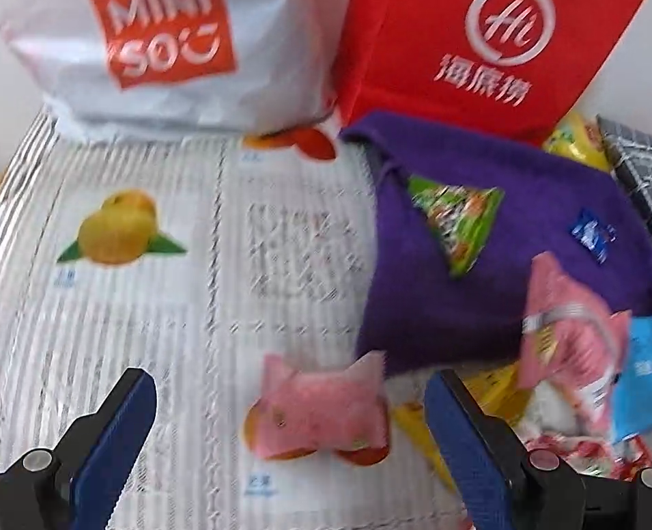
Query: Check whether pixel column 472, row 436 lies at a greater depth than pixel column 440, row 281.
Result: No.
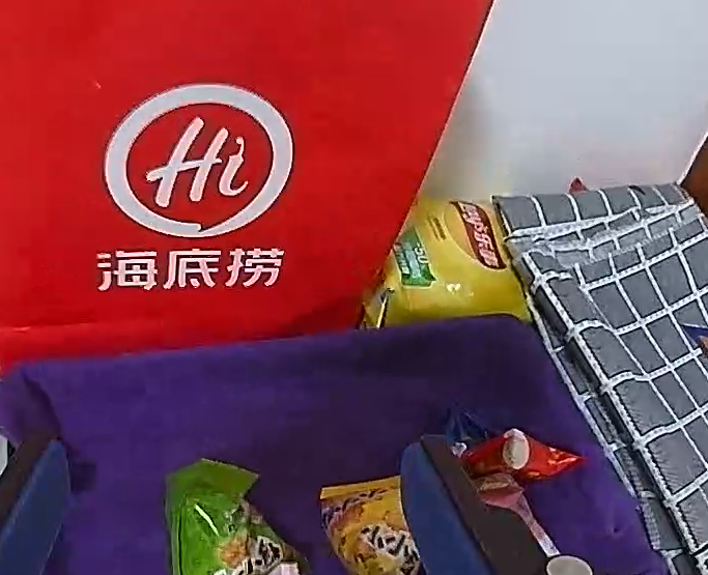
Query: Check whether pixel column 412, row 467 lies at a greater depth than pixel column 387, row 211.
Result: No.
